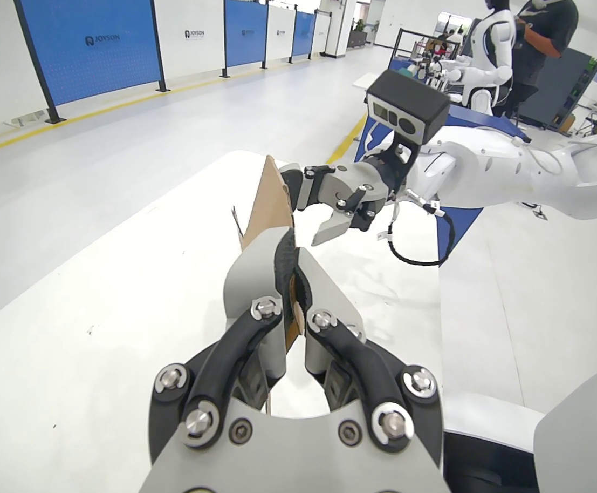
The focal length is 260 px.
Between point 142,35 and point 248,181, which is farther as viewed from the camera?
point 142,35

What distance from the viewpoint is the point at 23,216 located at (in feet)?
4.369

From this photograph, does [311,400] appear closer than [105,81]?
Yes

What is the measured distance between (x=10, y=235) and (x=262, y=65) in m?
4.924

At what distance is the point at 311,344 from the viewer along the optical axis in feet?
0.293

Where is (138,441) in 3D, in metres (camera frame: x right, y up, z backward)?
(-0.166, -0.203, -0.248)

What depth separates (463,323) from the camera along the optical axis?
127.4 cm

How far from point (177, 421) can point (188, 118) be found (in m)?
3.152

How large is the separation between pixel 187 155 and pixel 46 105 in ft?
4.732

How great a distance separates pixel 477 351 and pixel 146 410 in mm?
1370

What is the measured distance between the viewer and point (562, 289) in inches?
62.66

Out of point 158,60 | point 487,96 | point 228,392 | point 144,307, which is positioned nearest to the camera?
point 228,392

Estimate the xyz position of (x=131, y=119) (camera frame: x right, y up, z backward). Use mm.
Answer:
(-1639, 1249, -2461)

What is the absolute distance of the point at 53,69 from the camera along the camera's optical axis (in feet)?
6.736

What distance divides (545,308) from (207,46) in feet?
15.347

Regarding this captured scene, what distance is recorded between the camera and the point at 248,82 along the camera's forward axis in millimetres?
4053

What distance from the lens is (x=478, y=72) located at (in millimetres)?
1755

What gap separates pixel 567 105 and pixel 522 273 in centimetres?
484.1

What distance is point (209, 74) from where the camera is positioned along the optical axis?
3987mm

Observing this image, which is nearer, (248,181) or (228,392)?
(228,392)

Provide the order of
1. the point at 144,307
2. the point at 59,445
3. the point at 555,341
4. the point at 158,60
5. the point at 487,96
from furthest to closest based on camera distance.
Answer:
the point at 158,60 > the point at 487,96 > the point at 555,341 > the point at 144,307 > the point at 59,445

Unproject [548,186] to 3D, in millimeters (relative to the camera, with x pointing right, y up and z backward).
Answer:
(364, 88, -363)

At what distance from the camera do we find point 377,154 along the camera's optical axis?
1.019 ft
